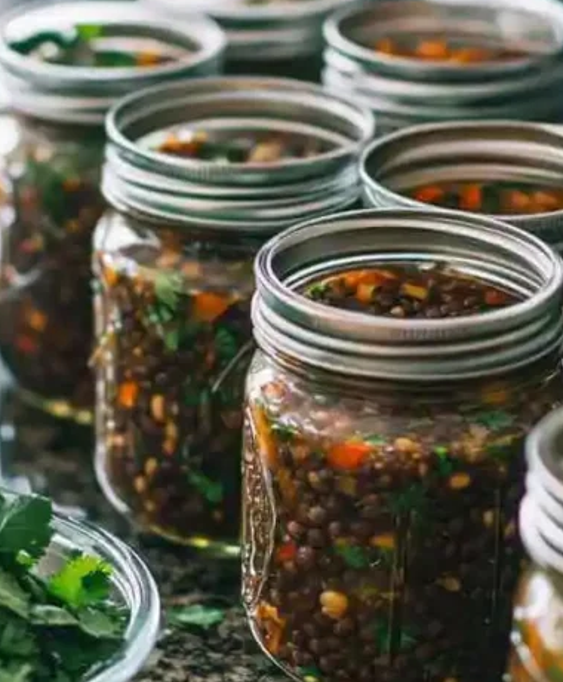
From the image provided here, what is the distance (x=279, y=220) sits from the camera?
1.01 meters

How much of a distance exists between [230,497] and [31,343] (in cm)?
20

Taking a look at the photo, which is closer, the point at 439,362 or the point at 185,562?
the point at 439,362

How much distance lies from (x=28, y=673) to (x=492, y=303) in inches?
9.4

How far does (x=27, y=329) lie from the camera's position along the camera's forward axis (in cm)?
122

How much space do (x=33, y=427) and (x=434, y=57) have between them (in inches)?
11.3

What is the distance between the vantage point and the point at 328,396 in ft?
2.96

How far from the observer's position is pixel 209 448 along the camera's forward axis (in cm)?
105

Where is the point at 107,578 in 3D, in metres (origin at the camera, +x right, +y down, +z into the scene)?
(-0.07, 0.10, 0.94)

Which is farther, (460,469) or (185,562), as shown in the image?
(185,562)

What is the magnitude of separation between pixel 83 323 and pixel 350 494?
33cm

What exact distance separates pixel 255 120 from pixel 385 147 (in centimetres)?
9

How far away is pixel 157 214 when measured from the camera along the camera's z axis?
103 centimetres

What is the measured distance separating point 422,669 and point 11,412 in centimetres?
39

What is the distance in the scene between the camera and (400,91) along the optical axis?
1116mm

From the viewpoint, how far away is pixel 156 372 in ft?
3.43

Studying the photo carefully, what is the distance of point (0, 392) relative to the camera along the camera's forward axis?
1.27m

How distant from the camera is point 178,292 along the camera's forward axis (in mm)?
1026

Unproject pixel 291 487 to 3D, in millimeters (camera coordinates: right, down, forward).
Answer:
(4, 57, 919)

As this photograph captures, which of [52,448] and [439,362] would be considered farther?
[52,448]

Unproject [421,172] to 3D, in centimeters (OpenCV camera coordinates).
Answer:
(6, -8, 105)
